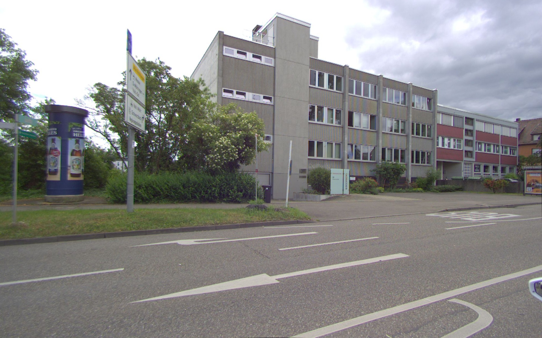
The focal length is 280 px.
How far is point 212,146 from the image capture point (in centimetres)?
1421

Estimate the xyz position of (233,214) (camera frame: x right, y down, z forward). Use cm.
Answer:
(-138, 143, 959)

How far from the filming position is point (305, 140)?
2551 centimetres

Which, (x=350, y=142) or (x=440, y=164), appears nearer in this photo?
(x=350, y=142)

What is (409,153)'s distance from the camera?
32.4m

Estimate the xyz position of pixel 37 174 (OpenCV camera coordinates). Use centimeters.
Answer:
(-1261, 18, 1489)

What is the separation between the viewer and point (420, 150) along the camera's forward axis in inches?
1417

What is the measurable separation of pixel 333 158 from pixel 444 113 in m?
21.1

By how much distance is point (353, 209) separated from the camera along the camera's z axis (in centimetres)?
1245

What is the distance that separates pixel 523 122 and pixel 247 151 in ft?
232

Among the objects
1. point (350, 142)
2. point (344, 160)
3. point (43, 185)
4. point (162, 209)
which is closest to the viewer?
point (162, 209)

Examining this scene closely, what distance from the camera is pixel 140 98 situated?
389 inches

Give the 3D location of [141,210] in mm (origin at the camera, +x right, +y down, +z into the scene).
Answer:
(-4178, 1200, 8835)

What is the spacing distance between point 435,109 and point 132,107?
36.1 metres

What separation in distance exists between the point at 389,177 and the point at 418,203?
14.5m

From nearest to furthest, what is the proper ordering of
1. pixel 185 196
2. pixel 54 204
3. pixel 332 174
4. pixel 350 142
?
1. pixel 54 204
2. pixel 185 196
3. pixel 332 174
4. pixel 350 142

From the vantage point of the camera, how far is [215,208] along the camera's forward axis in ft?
33.6

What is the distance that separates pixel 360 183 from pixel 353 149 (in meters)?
10.5

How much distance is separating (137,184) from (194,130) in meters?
4.59

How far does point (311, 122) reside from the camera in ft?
85.6

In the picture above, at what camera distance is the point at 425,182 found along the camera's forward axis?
31.2m

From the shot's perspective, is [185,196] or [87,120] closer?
[185,196]

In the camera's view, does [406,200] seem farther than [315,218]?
Yes
